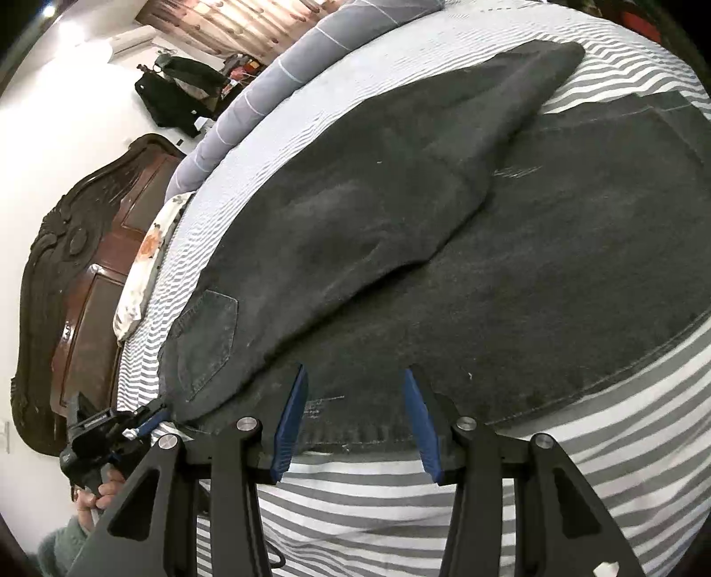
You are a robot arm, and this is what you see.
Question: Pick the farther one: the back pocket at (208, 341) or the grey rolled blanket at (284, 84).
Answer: grey rolled blanket

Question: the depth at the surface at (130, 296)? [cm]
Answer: 70.6

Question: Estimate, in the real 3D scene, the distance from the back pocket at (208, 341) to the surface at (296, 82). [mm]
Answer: 907

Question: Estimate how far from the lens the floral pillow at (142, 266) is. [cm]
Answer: 77.2

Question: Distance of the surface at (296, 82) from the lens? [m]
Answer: 0.699

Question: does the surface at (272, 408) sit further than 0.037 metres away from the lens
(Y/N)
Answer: Y

